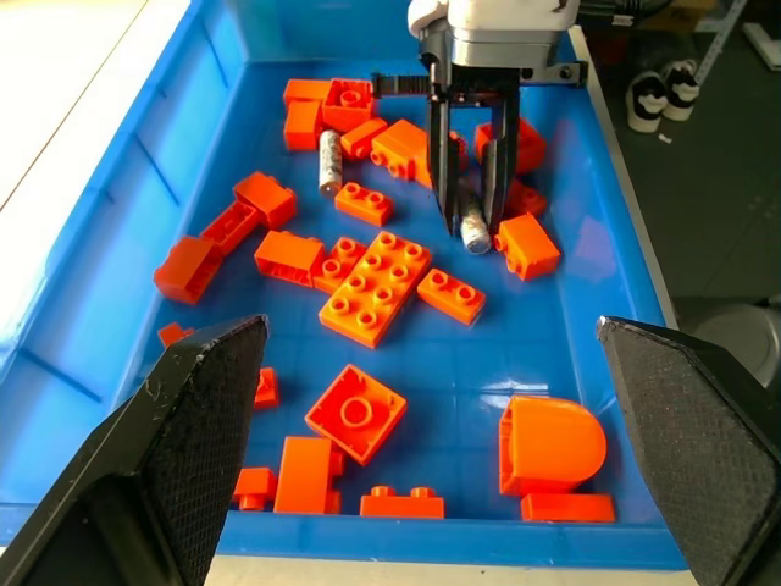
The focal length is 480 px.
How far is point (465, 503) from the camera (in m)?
0.18
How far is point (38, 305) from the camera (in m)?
0.17
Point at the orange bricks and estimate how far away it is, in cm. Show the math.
Pixel: (375, 287)
Edge pixels: (351, 271), (402, 305)
Size in pixels = sqrt((402 - 351)^2 + (305 - 271)^2) = 61 px
Actual size ≈ 2.9 cm
Distance from the camera = focal length * actual size / size in pixels = 480 * 2.9 / 61 = 22.8 cm
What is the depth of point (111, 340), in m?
0.20
